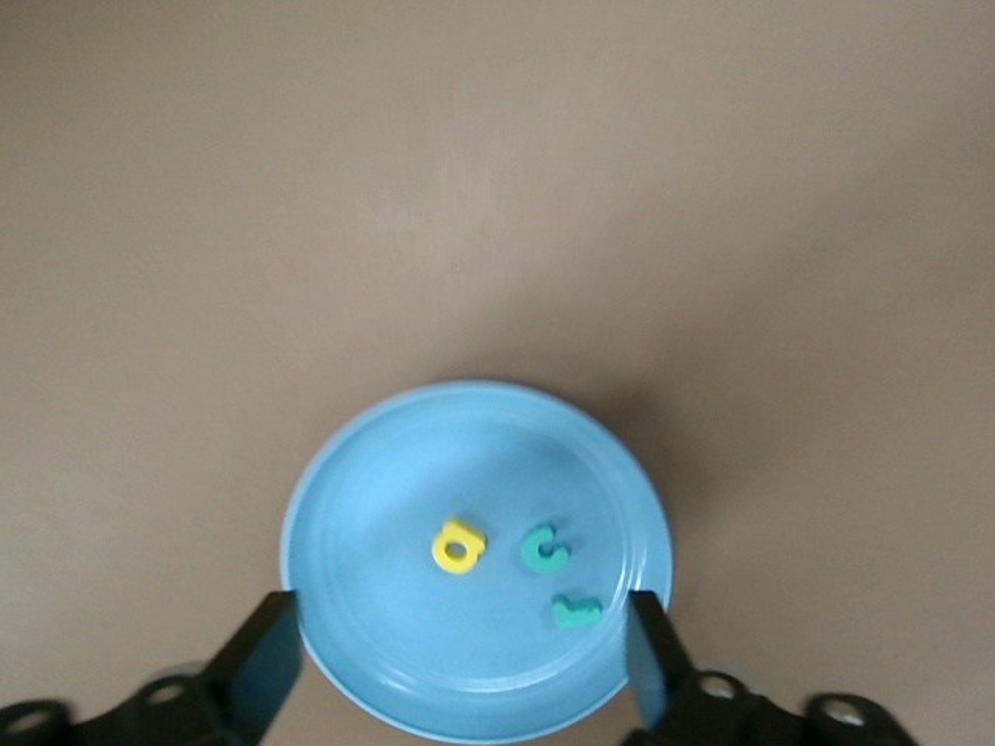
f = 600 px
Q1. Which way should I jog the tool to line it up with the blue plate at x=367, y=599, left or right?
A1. left

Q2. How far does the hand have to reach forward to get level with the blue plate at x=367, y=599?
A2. 15.4 cm

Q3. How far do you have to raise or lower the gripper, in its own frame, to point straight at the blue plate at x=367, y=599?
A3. down: 7.0 cm

